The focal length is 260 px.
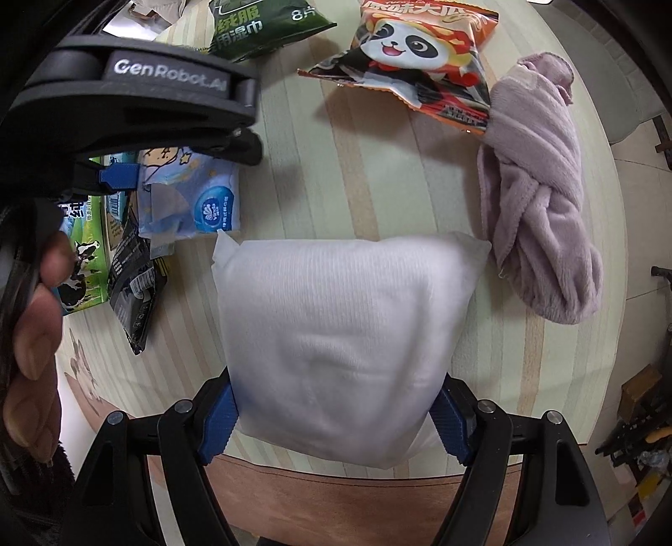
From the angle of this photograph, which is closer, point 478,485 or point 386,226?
point 478,485

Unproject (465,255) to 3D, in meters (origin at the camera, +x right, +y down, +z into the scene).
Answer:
(0.043, -0.009, 0.077)

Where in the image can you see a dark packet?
(134, 294)

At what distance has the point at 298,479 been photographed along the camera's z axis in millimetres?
147

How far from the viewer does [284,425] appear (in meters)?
0.097

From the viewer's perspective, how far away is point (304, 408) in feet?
0.303

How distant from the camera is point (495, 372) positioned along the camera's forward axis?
0.321 feet

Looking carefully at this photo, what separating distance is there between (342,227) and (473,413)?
0.276ft

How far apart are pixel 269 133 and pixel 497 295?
0.124m

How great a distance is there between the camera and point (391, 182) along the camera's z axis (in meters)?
0.094

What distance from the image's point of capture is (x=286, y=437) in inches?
3.89

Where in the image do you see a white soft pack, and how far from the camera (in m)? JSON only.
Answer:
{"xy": [344, 336], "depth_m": 0.081}

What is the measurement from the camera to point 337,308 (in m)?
0.079

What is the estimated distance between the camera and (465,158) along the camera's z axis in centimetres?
8.6

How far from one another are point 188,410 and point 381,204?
103 millimetres

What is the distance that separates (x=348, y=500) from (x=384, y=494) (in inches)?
1.16

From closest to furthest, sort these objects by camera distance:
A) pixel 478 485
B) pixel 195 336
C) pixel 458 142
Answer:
1. pixel 478 485
2. pixel 458 142
3. pixel 195 336

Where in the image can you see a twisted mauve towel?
(542, 201)

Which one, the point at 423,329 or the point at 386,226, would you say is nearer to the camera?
the point at 423,329

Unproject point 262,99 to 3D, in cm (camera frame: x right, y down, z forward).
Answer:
(-3.5, -9.1, 10.1)
